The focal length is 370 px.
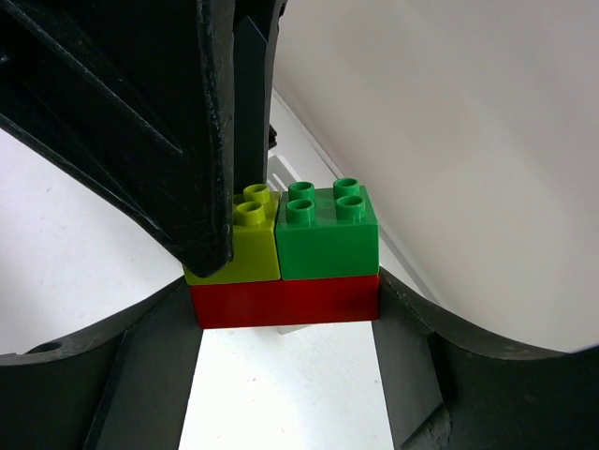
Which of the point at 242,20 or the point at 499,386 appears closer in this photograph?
the point at 499,386

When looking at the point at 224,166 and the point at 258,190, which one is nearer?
the point at 224,166

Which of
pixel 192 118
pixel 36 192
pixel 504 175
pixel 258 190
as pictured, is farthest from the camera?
pixel 504 175

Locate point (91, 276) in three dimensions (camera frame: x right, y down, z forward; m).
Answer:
(-0.188, 0.043, 0.327)

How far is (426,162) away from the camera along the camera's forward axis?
0.500 m

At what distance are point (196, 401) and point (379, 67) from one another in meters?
0.437

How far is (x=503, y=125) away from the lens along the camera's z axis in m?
0.419

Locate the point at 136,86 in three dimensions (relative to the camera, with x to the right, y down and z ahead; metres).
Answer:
(-0.035, -0.030, 0.079)

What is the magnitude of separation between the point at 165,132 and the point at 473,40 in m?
0.420

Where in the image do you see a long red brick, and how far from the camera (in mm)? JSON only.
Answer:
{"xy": [285, 300], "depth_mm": 126}

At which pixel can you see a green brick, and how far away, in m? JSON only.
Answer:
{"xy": [328, 235], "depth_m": 0.114}

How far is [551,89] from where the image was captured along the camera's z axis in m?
0.375

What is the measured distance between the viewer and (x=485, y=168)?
455 mm

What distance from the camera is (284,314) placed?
0.422ft

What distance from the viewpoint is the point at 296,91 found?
22.61 inches

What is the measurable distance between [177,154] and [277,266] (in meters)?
0.048

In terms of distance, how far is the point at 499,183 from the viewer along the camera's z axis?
45.3cm

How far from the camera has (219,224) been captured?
10.2 cm

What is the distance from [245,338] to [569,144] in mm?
399

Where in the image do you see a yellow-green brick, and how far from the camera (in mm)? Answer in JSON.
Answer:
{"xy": [244, 251], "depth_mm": 117}
